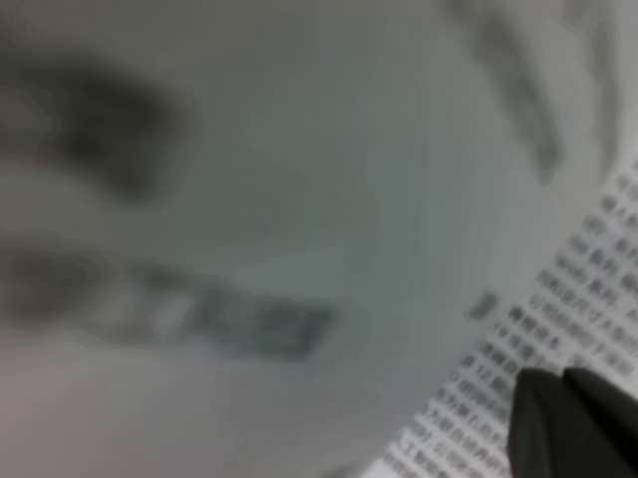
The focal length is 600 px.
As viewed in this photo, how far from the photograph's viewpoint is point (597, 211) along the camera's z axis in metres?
0.14

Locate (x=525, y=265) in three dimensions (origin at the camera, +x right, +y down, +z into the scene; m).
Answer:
(0.051, 0.002, 0.142)

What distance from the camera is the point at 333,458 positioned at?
6.02 inches

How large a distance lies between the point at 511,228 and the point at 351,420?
0.200ft

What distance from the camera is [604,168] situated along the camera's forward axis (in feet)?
0.45

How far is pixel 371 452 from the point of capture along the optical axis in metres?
0.15

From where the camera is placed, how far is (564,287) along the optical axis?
141mm

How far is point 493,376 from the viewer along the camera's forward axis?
14.4cm

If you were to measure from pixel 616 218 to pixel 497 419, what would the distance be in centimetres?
5.3

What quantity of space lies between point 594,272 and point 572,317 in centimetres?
1.1

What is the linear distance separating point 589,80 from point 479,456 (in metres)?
0.09

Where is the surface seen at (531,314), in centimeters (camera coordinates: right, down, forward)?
(5.2, 1.3, 14.2)

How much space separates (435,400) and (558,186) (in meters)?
0.06

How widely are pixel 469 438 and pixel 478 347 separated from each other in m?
0.02

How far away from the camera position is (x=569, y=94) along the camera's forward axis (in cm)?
13.2

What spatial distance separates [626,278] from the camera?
138 mm

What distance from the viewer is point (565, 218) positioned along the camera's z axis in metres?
0.14

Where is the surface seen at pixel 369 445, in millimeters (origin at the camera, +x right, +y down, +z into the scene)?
(15, 47, 151)
